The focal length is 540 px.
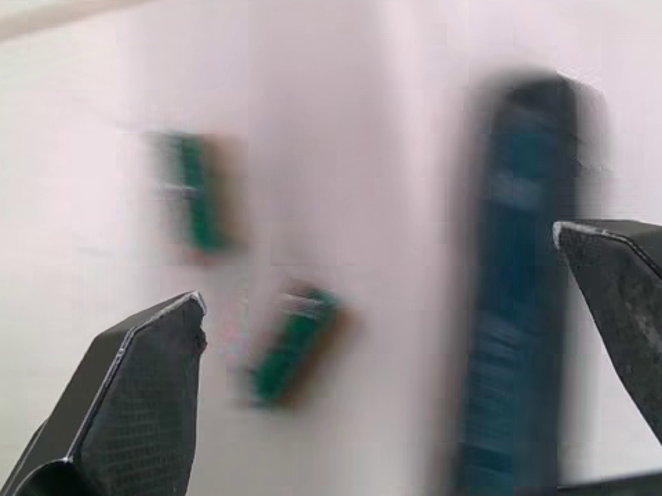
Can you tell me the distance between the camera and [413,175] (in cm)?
18.6

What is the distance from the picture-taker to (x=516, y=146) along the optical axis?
0.582ft

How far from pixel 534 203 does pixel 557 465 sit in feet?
0.261

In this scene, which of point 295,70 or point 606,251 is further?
point 295,70

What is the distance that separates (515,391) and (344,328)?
57 mm

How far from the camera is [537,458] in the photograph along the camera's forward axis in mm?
159

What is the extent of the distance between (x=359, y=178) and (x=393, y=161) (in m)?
0.013

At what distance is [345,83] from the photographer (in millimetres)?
197

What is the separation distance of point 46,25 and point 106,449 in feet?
0.732

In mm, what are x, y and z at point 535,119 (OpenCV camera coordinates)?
(68, -43, 177)

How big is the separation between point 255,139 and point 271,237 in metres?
0.037

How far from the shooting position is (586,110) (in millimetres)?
174

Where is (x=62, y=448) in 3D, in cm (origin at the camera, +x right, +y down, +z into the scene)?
(-3.1, 2.3, 6.3)

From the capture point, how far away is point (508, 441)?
161 mm

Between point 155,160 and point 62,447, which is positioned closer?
point 62,447

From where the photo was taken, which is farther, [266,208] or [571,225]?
[266,208]

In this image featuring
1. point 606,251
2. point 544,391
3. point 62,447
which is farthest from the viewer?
point 544,391

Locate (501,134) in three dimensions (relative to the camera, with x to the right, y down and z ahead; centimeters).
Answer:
(5.7, -3.8, 18.0)

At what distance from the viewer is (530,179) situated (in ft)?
0.566

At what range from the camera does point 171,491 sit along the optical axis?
3.17 inches

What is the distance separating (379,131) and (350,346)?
0.248ft

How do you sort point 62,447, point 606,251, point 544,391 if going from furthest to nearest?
point 544,391
point 606,251
point 62,447

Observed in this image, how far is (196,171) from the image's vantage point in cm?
19.8
